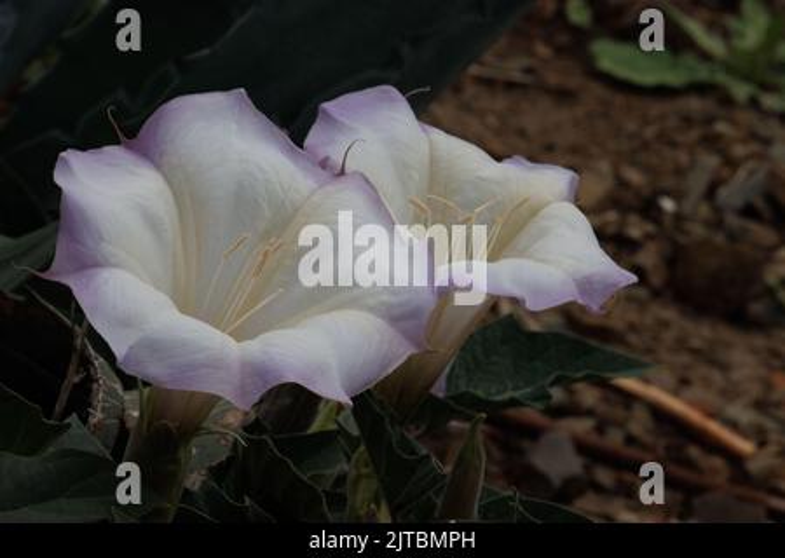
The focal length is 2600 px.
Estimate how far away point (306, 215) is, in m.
0.928
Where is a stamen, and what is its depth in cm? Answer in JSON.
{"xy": [250, 279], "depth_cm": 91.7}
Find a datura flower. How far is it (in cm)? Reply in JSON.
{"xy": [222, 258], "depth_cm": 92.4}
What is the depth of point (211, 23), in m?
1.159
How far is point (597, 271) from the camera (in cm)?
91.3
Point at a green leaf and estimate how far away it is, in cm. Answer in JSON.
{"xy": [527, 367], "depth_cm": 107.2}
